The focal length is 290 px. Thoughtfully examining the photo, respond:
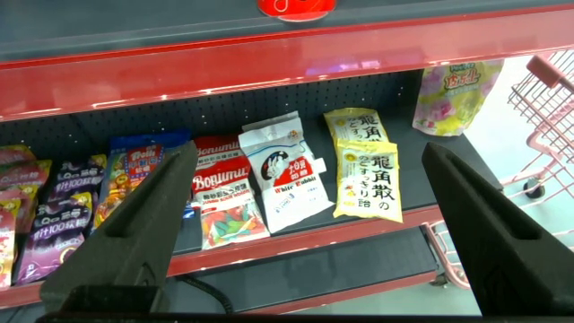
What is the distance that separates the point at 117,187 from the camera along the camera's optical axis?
1.918 feet

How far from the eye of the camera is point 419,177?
0.65 metres

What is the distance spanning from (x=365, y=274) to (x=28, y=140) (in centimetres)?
92.0

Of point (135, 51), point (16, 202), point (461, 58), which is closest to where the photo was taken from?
point (135, 51)

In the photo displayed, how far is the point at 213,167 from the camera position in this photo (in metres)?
0.61

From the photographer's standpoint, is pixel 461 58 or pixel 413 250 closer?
pixel 461 58

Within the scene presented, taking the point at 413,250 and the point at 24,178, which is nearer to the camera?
the point at 24,178

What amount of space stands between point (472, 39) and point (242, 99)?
1.557 ft

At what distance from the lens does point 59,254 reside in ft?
1.74

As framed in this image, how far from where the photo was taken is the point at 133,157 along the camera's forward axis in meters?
0.62

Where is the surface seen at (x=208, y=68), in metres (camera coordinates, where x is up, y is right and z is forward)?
(0.072, -0.060, 0.226)

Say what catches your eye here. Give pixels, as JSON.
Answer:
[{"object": "pink cart", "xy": [551, 134]}]

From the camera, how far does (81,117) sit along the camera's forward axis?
61.2cm

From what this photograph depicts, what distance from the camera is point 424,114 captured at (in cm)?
69.0

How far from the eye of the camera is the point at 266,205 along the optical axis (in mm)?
581

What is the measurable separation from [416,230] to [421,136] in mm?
404

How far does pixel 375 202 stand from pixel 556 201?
3.413ft

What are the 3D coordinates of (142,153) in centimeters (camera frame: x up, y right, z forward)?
(2.0, -30.6, 62.9)
